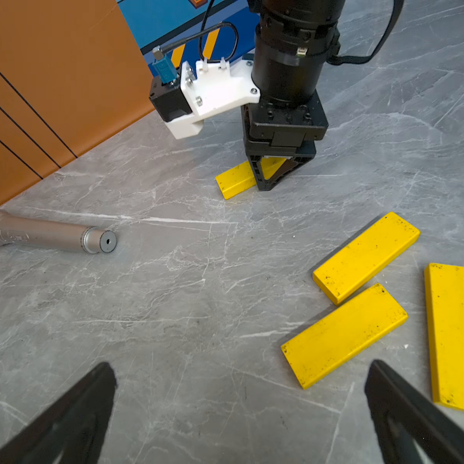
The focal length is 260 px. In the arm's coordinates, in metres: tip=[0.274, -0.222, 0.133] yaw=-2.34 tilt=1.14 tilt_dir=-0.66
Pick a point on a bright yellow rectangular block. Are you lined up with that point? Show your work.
Bright yellow rectangular block: at (356, 263)
Where the gripper would land if lowered vertically: (280, 407)
Offset right in the picture ≈ 0.075 m
Offset up in the picture ≈ 0.092 m
Picture right, in the arm's axes = (cos(yaw), sin(yaw)) = (cos(-2.34), sin(-2.34)) = (-0.696, -0.718)
Picture up, in the arm's axes = (-sin(yaw), cos(yaw)) = (0.718, -0.696)
Move = offset right × picture right + offset up × picture up = 0.075 × (-0.696, -0.718) + 0.092 × (0.718, -0.696) = (0.014, -0.118) m
New position = tip + move = (0.274, -0.222) + (0.014, -0.118) = (0.288, -0.340) m
Length of the move = √(0.014² + (-0.118)²) = 0.119 m
Lined up (within 0.02 m)? 0.119 ≥ 0.02, so no
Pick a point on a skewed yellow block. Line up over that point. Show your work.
Skewed yellow block: at (235, 179)
Where the gripper would land if lowered vertically: (280, 407)
Offset right in the picture ≈ -0.031 m
Offset up in the picture ≈ 0.211 m
Picture right, in the arm's axes = (cos(yaw), sin(yaw)) = (cos(-2.34), sin(-2.34)) = (-0.696, -0.718)
Picture up, in the arm's axes = (-sin(yaw), cos(yaw)) = (0.718, -0.696)
Move = offset right × picture right + offset up × picture up = -0.031 × (-0.696, -0.718) + 0.211 × (0.718, -0.696) = (0.173, -0.125) m
New position = tip + move = (0.274, -0.222) + (0.173, -0.125) = (0.447, -0.347) m
Length of the move = √(0.173² + (-0.125)²) = 0.213 m
Lined up before moving (within 0.02 m)? 0.213 ≥ 0.02, so no
